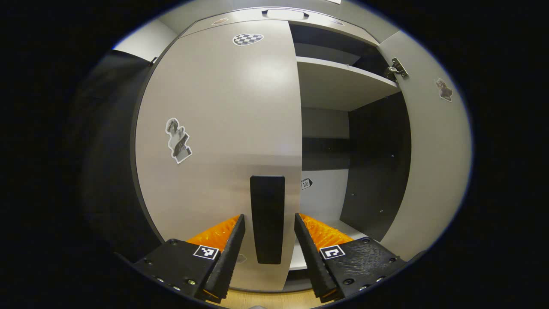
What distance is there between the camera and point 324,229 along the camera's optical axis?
0.099 metres

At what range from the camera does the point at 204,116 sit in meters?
0.138

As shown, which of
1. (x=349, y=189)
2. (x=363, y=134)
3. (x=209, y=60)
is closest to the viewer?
(x=209, y=60)

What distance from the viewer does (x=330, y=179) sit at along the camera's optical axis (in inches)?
16.38

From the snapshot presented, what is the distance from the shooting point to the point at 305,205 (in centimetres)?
42.3

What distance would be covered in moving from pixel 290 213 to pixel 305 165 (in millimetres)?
278

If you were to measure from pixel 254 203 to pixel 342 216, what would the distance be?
432 mm

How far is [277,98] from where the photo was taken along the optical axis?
0.466 ft

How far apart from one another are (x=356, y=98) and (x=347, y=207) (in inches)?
14.85

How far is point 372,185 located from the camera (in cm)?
26.8

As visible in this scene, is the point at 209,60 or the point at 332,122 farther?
the point at 332,122

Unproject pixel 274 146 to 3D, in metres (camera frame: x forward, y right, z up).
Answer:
(0.145, 0.001, 0.013)

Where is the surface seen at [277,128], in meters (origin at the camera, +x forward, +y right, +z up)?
(0.144, 0.005, 0.034)

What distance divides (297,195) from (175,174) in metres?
0.153

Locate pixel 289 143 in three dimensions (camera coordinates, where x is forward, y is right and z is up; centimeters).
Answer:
(14.6, 1.8, 1.6)

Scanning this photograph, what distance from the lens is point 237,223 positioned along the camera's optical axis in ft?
0.405

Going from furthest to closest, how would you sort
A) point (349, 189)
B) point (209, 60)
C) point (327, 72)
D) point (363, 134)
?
1. point (349, 189)
2. point (363, 134)
3. point (327, 72)
4. point (209, 60)

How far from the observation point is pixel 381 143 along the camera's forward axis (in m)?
0.237

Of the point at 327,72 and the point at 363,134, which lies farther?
the point at 363,134

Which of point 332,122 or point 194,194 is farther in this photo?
point 332,122

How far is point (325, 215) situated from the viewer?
0.424 meters

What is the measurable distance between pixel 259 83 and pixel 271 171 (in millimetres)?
117

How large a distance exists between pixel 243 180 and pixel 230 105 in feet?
0.314
